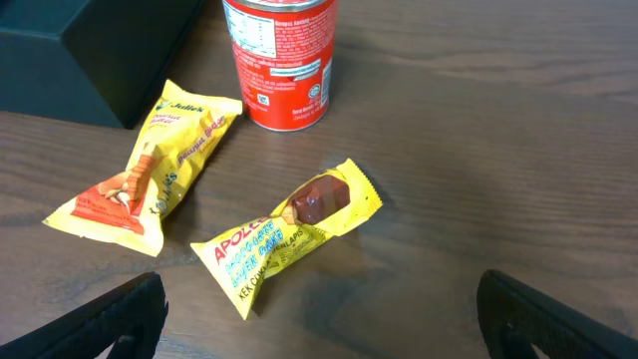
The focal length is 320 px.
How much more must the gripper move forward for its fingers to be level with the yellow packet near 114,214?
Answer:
About 0.078 meters, forward only.
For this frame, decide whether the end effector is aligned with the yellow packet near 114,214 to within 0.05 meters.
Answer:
Nope.
